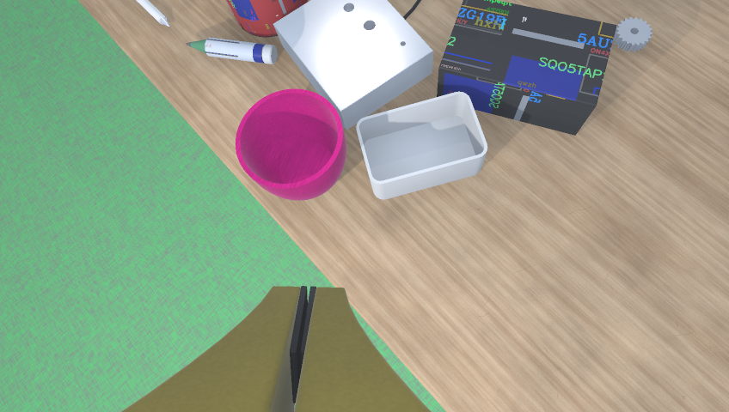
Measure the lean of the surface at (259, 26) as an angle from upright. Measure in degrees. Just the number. 0
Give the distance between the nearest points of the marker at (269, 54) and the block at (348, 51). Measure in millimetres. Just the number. 7
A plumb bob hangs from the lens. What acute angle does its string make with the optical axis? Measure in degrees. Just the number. 19
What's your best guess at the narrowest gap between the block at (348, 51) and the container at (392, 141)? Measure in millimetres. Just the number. 18
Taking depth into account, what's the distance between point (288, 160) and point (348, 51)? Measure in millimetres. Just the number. 107
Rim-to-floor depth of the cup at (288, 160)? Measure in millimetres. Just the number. 59
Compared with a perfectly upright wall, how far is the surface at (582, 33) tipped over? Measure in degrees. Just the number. 90
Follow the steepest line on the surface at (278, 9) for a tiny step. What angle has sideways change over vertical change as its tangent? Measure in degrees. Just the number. 0
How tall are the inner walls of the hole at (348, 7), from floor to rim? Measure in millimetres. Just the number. 7
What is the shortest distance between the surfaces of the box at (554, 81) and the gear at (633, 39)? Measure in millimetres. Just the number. 26
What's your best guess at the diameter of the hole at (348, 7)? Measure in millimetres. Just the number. 10
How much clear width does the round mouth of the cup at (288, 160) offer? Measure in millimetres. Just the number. 74
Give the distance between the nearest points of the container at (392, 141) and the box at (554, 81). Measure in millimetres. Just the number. 8
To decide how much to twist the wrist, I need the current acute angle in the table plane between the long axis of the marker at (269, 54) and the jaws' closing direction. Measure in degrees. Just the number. 11
